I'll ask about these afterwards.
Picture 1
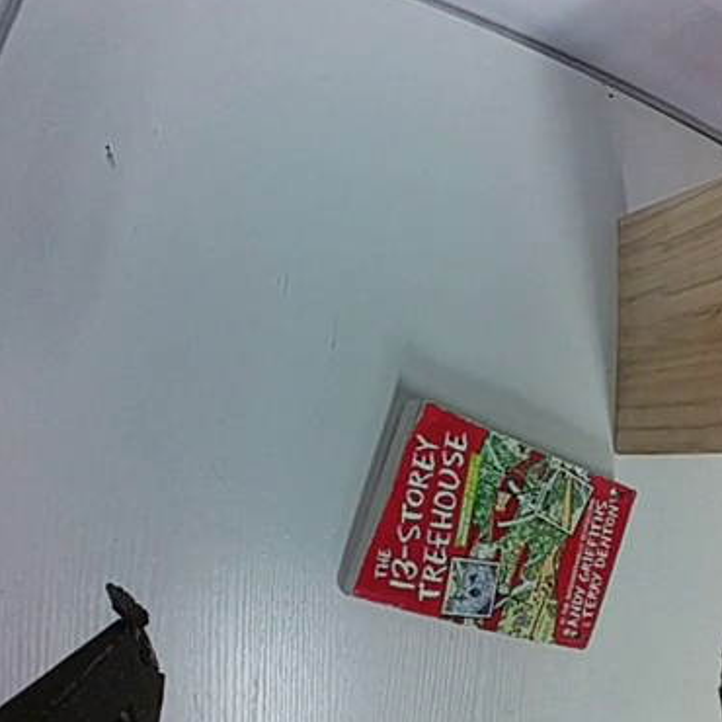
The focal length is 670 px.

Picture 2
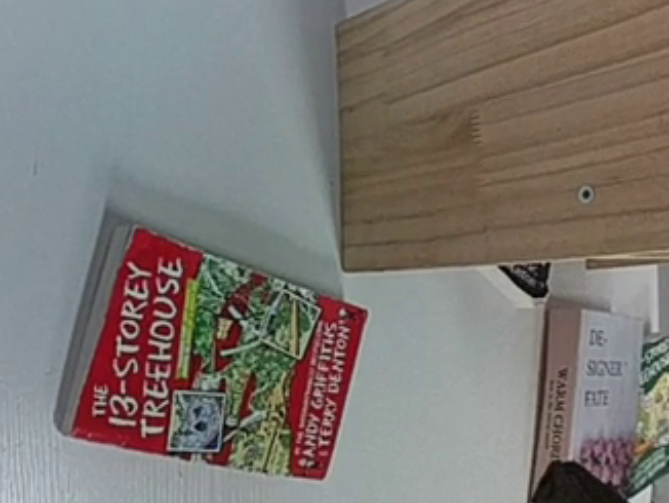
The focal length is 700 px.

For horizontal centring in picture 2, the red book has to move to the right.
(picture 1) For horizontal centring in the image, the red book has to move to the left.
